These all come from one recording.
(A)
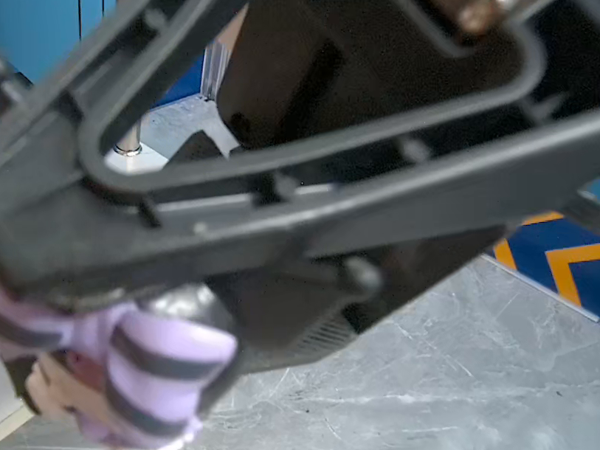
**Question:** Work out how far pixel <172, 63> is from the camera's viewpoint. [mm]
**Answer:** 62

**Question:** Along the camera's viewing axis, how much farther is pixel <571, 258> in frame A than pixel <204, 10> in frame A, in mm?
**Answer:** 627

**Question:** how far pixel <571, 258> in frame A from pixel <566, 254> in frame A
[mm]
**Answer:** 7

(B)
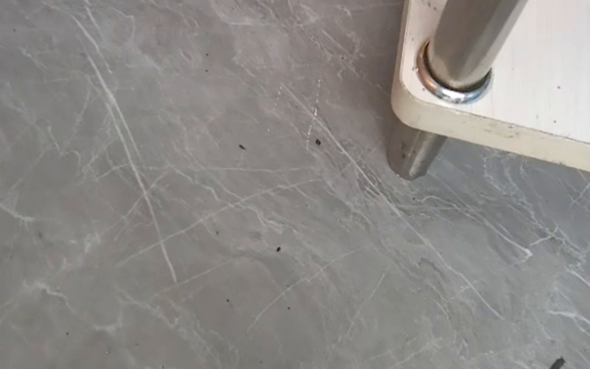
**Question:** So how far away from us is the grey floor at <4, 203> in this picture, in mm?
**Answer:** 231

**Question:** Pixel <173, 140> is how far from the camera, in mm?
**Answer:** 250

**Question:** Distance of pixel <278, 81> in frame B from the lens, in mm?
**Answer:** 268

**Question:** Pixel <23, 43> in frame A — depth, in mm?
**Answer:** 553

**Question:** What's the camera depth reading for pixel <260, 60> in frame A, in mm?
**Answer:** 116

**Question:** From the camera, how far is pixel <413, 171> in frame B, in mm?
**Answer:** 243

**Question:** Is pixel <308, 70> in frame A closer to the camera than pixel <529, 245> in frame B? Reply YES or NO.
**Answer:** YES

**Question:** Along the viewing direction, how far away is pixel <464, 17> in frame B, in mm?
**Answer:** 168

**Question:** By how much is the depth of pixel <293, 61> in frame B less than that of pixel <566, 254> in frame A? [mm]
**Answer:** 419

